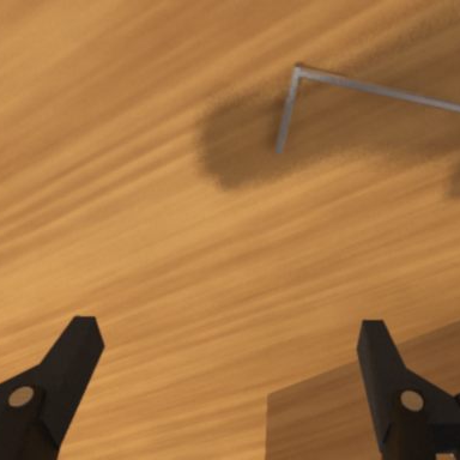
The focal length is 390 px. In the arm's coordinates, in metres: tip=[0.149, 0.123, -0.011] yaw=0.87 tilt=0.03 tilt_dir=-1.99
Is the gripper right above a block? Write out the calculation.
Block: pixel (453, 362)
Where the gripper would land: (247, 216)
Gap right in the picture ≈ 0.095 m
Gap up in the picture ≈ -0.063 m
Picture right, in the arm's axes = (cos(yaw), sin(yaw)) = (cos(0.87), sin(0.87)) = (0.645, 0.764)
Picture up, in the arm's axes = (-sin(yaw), cos(yaw)) = (-0.764, 0.645)
Move = gap right * picture right + gap up * picture up = 0.095 * (0.645, 0.764) + (-0.063) * (-0.764, 0.645) = (0.109, 0.032) m
Target = tip + move = (0.149, 0.123) + (0.109, 0.032) = (0.258, 0.155) m
Distance to move = sqrt(0.109^2 + 0.032^2) = 0.114 m
Lined up (within 0.02 m)? 0.114 >= 0.02, so no
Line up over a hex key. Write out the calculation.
Hex key: pixel (381, 91)
Where the gripper would land: (247, 216)
Gap right in the picture ≈ 0.046 m
Gap up in the picture ≈ 0.051 m
Picture right, in the arm's axes = (cos(yaw), sin(yaw)) = (cos(0.87), sin(0.87)) = (0.645, 0.764)
Picture up, in the arm's axes = (-sin(yaw), cos(yaw)) = (-0.764, 0.645)
Move = gap right * picture right + gap up * picture up = 0.046 * (0.645, 0.764) + 0.051 * (-0.764, 0.645) = (-0.009, 0.068) m
Target = tip + move = (0.149, 0.123) + (-0.009, 0.068) = (0.140, 0.191) m
Distance to move = sqrt((-0.009)^2 + 0.068^2) = 0.069 m
Lined up already (within 0.02 m)? 0.069 >= 0.02, so no
